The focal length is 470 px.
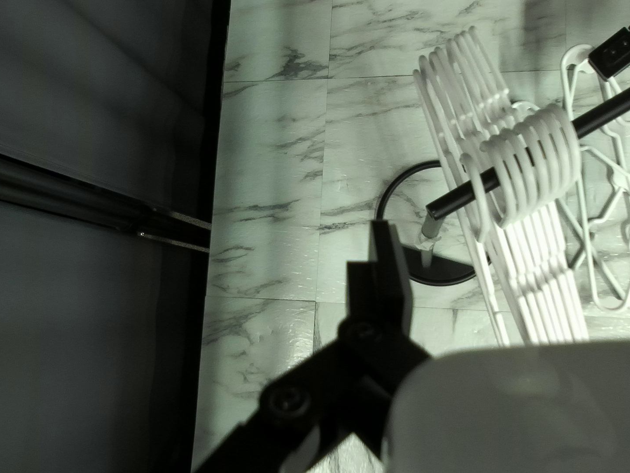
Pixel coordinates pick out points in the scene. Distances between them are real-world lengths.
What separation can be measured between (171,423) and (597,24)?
827mm

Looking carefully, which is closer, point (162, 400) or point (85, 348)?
point (85, 348)

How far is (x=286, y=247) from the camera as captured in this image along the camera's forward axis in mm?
645

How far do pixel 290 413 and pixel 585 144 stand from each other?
0.605 meters

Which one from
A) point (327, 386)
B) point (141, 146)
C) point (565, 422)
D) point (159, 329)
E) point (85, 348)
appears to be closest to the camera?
point (565, 422)

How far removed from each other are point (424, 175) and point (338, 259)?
6.06 inches

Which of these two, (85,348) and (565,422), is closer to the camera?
(565,422)

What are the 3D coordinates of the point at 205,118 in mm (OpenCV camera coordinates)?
(-197, -212, 881)

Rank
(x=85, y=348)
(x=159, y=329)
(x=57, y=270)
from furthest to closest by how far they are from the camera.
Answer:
(x=159, y=329) > (x=85, y=348) > (x=57, y=270)

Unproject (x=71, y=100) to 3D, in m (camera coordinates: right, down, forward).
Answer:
(-0.279, -0.156, 0.569)

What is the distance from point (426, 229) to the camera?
32.2 centimetres

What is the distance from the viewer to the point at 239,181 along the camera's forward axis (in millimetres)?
675

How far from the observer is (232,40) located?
0.712 metres

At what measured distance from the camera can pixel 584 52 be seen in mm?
595

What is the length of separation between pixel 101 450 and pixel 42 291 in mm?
229

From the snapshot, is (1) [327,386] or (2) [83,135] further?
(2) [83,135]

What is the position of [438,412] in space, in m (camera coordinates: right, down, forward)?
(0.019, 0.027, 0.072)

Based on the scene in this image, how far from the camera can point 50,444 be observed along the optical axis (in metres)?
0.542

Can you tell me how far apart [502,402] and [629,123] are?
626 mm

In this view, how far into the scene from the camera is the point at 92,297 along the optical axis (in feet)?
2.023

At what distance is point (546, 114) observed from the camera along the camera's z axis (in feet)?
0.883

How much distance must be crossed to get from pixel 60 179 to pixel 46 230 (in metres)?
0.059

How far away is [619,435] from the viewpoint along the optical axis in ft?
0.217
